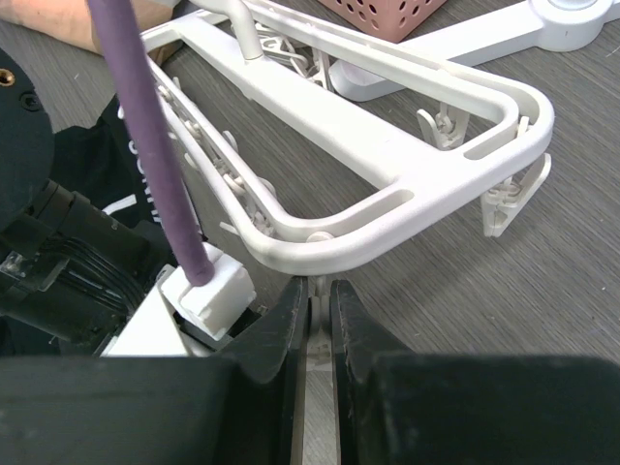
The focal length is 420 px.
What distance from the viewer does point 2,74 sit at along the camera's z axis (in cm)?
10.6

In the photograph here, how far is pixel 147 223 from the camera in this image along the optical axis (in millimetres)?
235

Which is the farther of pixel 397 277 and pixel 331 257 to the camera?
pixel 397 277

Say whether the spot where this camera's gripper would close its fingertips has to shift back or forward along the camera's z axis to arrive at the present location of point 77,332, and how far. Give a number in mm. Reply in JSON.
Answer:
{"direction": "forward", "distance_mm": 28}

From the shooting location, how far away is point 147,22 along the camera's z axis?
376 millimetres

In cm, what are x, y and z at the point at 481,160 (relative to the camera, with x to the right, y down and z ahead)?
(6.1, -2.5, 14.5)

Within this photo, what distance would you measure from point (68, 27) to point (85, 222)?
329 millimetres

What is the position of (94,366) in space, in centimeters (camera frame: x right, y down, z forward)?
(-1.8, 1.1, 3.5)

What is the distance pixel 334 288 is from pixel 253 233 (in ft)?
0.103

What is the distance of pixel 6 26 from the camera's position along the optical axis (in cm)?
47.5

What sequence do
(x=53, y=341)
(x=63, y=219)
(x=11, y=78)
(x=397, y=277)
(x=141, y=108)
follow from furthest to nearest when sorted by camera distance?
(x=53, y=341)
(x=397, y=277)
(x=63, y=219)
(x=11, y=78)
(x=141, y=108)

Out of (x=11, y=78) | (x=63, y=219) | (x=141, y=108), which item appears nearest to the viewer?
(x=141, y=108)

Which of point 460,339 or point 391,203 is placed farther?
point 460,339

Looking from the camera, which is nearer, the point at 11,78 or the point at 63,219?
the point at 11,78

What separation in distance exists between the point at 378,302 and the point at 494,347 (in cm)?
7.8

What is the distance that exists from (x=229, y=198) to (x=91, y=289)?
71mm

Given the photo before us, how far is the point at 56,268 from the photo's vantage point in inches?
6.50

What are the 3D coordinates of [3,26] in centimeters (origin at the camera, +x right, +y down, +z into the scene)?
(-33.8, -22.8, 47.6)

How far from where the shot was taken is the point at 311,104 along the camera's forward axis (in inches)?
8.45

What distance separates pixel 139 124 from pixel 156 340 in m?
0.068

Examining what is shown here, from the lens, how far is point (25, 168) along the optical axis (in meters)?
0.109

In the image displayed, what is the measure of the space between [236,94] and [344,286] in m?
0.285

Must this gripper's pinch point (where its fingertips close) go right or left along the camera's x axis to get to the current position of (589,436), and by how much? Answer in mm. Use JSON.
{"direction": "right", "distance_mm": 17}

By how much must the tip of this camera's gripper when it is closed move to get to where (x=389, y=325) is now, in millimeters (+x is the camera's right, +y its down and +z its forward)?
(50, 41, 126)

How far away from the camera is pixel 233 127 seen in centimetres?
35.9

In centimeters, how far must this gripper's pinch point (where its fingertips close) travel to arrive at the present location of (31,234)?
10.9

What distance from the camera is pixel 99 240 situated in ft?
0.581
